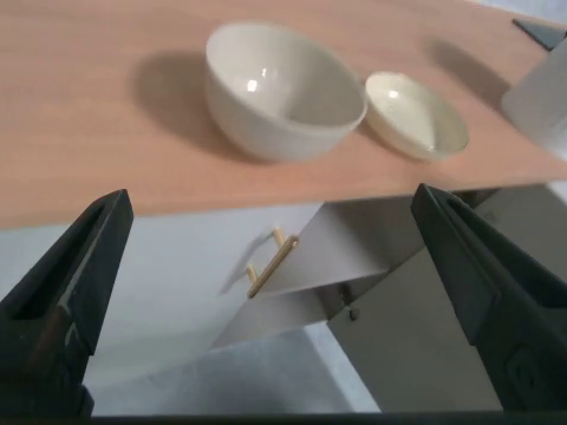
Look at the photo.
Along the viewing direction, how far away is pixel 1,189? Give it in cm. Digits only. Answer: 19.4
how far away is pixel 286,104 from the camera in this shot
Give it in cm. Digits only. Answer: 36.8
Depth to pixel 315,393, please. Give it in cm. Digits only. Answer: 104.6
How far back from the lens is pixel 415,105? Give it in cm. Digits only. Answer: 49.4
